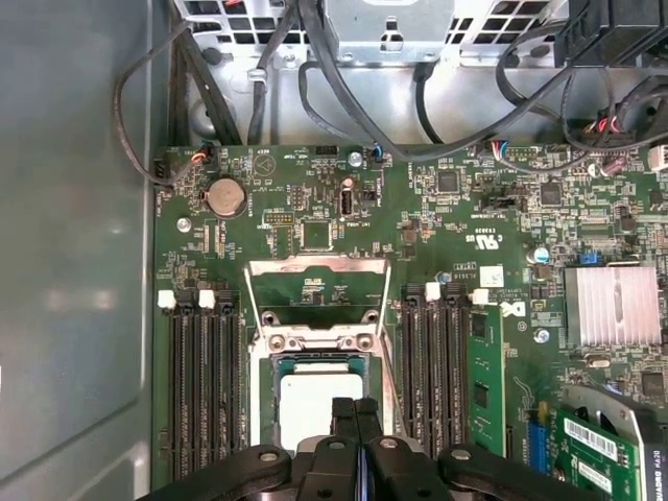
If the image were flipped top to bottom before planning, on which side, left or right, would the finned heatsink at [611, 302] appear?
right

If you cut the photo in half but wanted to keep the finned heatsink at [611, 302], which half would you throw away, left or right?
left

